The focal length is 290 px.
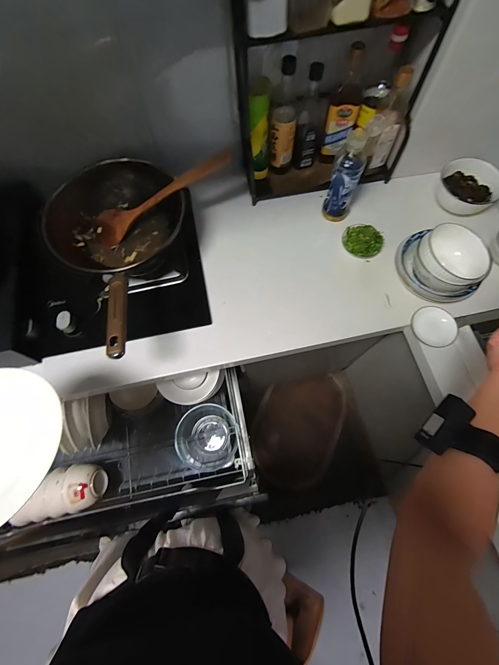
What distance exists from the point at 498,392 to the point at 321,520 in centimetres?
109.2

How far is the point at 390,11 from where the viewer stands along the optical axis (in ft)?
1.67

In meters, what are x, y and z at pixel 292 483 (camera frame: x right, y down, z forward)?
(0.187, 0.661, 1.252)

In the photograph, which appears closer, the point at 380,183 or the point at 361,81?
the point at 361,81

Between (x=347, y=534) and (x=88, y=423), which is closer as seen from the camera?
(x=88, y=423)

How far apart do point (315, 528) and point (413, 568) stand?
110.2 centimetres

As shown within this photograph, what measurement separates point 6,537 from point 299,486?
3.265 ft

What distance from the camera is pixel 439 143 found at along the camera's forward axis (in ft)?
2.38

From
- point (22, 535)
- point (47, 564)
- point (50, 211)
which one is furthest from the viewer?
point (47, 564)

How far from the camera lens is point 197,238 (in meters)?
0.77

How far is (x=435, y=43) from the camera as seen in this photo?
565mm

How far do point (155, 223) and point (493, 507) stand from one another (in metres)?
0.77

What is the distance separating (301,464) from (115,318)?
3.586 ft

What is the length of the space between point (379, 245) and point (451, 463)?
21.26 inches

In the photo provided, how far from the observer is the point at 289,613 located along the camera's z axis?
931mm

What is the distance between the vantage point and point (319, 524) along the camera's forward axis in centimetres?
119.0

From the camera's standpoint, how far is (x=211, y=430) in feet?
3.00

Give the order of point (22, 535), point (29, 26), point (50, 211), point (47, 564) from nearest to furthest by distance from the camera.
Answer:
point (50, 211) < point (22, 535) < point (29, 26) < point (47, 564)

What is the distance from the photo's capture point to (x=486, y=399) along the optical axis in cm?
37.1

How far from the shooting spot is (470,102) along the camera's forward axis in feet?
2.13

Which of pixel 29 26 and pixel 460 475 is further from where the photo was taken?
pixel 29 26

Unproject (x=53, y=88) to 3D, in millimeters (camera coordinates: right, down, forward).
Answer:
(-655, -816, 958)

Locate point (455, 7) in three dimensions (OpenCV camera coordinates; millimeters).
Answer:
(368, -582, 513)
